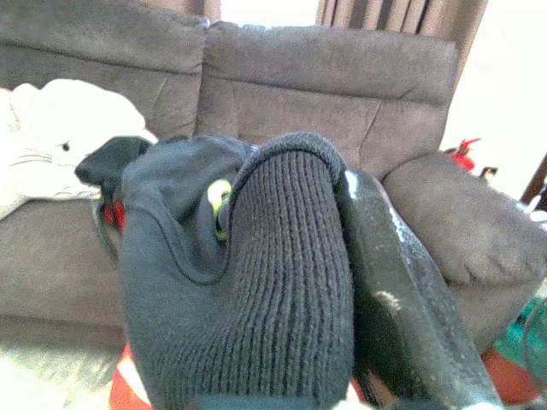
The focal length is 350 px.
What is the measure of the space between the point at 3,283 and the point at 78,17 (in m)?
0.802

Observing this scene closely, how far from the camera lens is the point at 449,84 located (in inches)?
46.91

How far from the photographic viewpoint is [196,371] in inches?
2.67

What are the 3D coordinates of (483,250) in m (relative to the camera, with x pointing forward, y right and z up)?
(0.812, 0.488, -0.120)

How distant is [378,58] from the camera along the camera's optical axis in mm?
1144

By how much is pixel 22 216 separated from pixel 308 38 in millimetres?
960

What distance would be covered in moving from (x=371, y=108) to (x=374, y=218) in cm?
118.9

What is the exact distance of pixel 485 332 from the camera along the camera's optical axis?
923 mm

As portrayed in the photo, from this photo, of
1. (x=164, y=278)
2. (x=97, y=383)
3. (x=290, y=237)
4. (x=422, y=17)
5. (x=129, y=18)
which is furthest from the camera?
(x=422, y=17)

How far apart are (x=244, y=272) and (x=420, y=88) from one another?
4.174 ft

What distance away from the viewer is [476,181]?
1.031 m

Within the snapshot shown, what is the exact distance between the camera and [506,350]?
0.941 meters

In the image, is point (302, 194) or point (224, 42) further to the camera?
point (224, 42)

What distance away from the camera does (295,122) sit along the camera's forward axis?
114.3cm

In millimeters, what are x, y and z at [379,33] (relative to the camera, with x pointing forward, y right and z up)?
(1158, 347, 557)

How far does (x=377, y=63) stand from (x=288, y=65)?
11.62 inches

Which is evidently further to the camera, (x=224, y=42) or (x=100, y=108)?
(x=224, y=42)

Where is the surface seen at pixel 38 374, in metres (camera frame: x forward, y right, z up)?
(0.923, -0.637, -0.469)

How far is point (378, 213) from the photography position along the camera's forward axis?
0.218 ft

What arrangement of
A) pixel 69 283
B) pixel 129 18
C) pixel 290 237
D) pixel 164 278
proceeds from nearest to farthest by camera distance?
pixel 290 237 → pixel 164 278 → pixel 69 283 → pixel 129 18

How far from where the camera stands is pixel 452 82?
1201mm

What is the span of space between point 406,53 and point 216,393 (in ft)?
4.198
